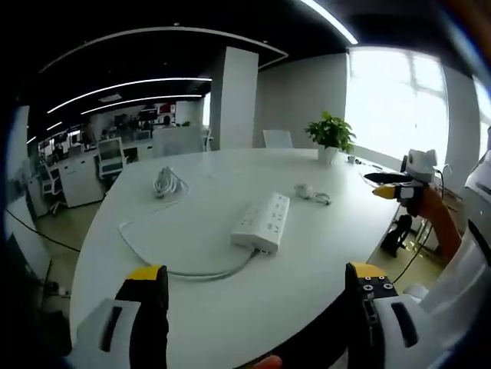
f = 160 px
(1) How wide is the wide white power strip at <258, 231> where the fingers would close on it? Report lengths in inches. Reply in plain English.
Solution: From the image, the width of the wide white power strip at <258, 231> is estimated at 3.5 in.
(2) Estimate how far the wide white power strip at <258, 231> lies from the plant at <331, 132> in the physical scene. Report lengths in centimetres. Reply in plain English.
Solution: From the plant at <331, 132> to the wide white power strip at <258, 231> it is 94.0 cm.
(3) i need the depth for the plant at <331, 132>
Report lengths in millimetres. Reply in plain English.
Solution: The camera is separated from the plant at <331, 132> by 935 mm.
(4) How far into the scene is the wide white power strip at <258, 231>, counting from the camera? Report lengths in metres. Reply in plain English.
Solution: Measured from the camera, the wide white power strip at <258, 231> is 0.296 m away.
